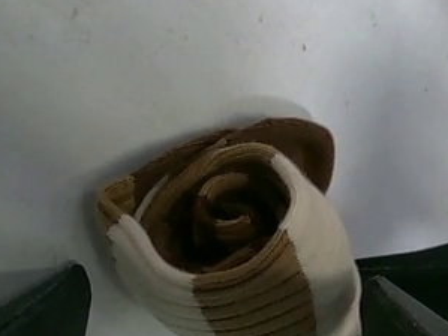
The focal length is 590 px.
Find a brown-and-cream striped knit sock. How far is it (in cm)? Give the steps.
Pixel: (226, 234)
Edges: (137, 296), (343, 229)
Span in pixels = √((343 - 137)² + (296 - 229)²) = 217 px
Real span ≈ 5.6 cm
Depth = focal length × real span / span in pixels = 590 × 5.6 / 217 = 15.2 cm
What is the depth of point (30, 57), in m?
0.12
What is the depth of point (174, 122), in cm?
15.5
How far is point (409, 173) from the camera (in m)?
0.26
